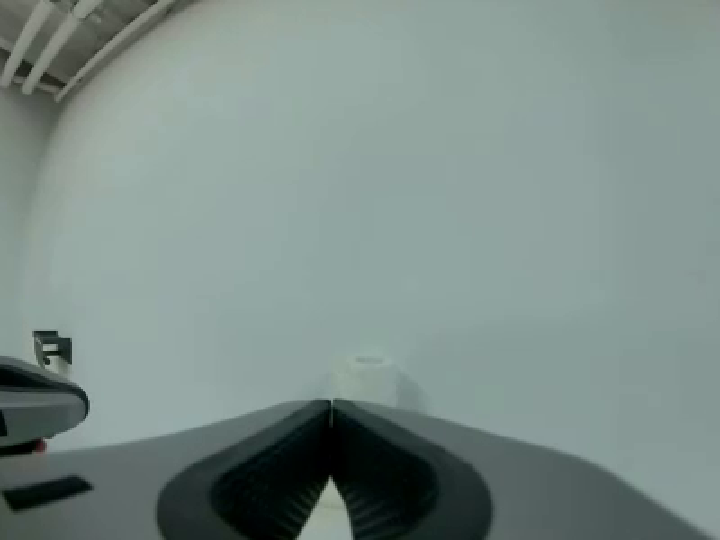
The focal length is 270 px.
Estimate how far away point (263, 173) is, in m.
0.499
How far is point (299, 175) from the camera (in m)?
0.470
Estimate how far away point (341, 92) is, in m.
0.467
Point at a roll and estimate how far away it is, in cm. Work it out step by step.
Location: (368, 375)
Edge pixels: (333, 380), (398, 380)
Span in the image = 398 - 333 = 65 px
Physical span ≈ 9.6 cm
Depth = focal length * physical span / span in the image = 270 * 9.6 / 65 = 39.9 cm
